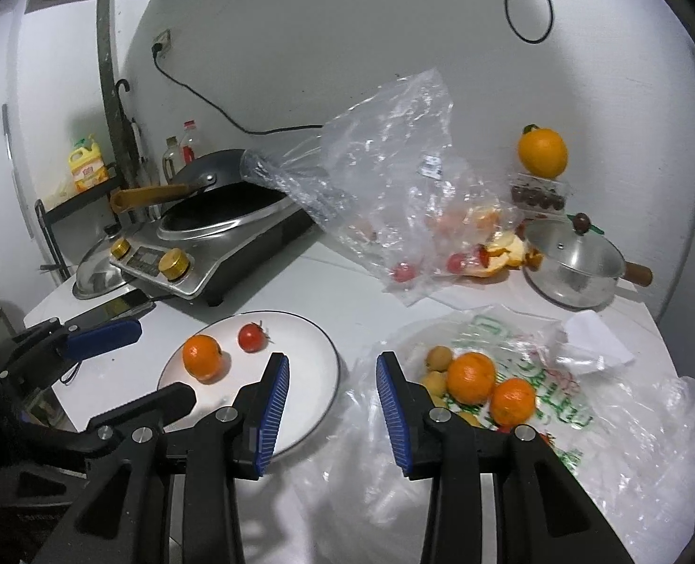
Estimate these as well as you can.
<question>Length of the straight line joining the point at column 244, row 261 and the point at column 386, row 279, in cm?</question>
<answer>About 20.1 cm.</answer>
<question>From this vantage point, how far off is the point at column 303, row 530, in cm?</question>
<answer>14.6 cm or so.</answer>
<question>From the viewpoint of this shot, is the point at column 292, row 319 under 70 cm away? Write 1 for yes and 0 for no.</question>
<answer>1</answer>
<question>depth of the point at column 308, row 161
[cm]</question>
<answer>The camera is 49.4 cm from the point at column 308, row 161.</answer>
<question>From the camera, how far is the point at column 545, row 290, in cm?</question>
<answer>32.2 cm, roughly.</answer>
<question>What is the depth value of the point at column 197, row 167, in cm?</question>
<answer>Its depth is about 49.3 cm.</answer>
